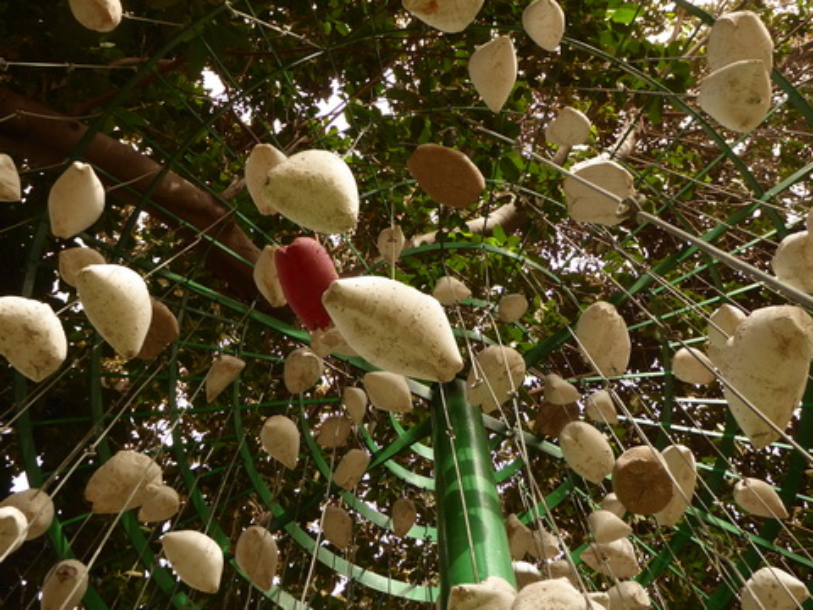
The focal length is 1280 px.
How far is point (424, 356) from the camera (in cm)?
107.2
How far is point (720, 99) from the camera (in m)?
1.211
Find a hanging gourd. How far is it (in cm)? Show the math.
Position in the image: (395, 327)
Edges: (329, 288), (461, 368)
Span in the image = sqrt((461 - 329)**2 + (368 - 288)**2) = 154 px
Physical span ~ 12.9 cm
Depth = focal length * physical span / span in the image = 1280 * 12.9 / 154 = 107.2 cm
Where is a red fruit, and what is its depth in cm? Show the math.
Position in the image: (305, 280)
Edges: (298, 238), (314, 329)
Span in the image = sqrt((314 - 298)**2 + (329 - 238)**2) = 92 px
Physical span ~ 10.2 cm
Depth = focal length * physical span / span in the image = 1280 * 10.2 / 92 = 141.9 cm
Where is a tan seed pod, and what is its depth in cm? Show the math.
Position in the image: (116, 305)
Edges: (95, 265), (138, 353)
Span in the image = sqrt((138 - 95)**2 + (353 - 265)**2) = 98 px
Physical span ~ 9.2 cm
Depth = focal length * physical span / span in the image = 1280 * 9.2 / 98 = 120.2 cm
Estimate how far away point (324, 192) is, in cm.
114.5
